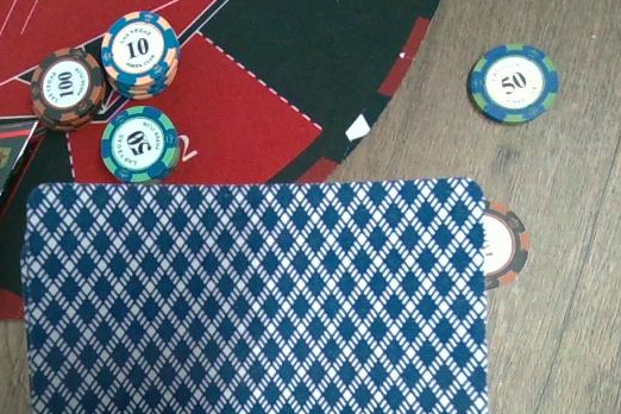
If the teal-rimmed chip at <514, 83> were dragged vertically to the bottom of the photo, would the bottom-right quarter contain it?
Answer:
Yes.
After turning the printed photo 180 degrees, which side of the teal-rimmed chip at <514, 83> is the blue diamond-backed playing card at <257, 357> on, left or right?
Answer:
Right.
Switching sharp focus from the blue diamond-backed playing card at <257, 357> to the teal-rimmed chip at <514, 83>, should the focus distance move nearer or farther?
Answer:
Farther.
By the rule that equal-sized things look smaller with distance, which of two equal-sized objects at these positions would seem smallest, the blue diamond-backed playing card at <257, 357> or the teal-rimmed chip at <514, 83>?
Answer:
The teal-rimmed chip.
